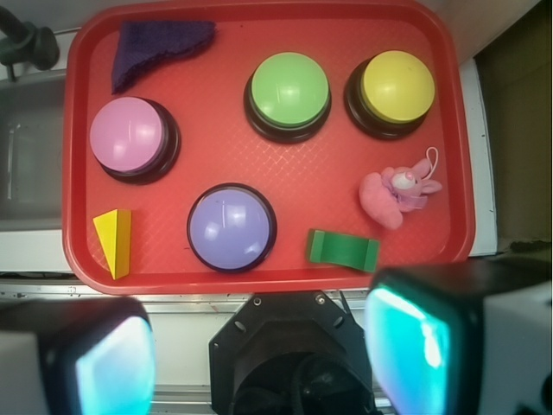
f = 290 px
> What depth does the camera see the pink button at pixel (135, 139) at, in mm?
about 260 mm
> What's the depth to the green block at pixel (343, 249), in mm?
about 269 mm
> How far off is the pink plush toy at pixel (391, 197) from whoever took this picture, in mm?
about 264 mm
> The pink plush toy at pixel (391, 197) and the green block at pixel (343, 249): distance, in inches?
about 2.6 in
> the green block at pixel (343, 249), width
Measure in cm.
about 3.0 cm
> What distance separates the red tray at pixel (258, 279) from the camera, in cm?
about 27.0 cm
